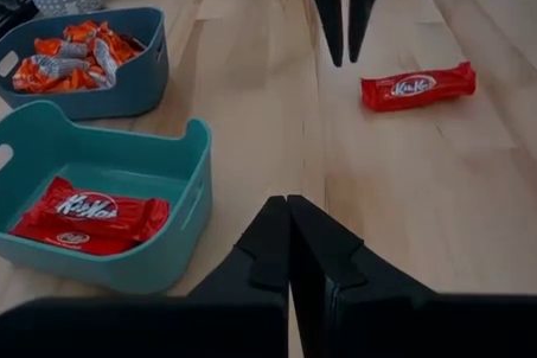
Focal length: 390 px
With the camera unmoved, the horizontal direction the teal bin at (117,162) must move in to be centred is right.
The teal bin at (117,162) is the target; the vertical direction the blue-grey bin at (130,97) needs to travel in the image is down.
Sliding the teal bin at (117,162) over to the red candy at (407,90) would move it in the image in this vertical direction: up.
The blue-grey bin at (130,97), when compared with the red candy in the photo, sits on the left.
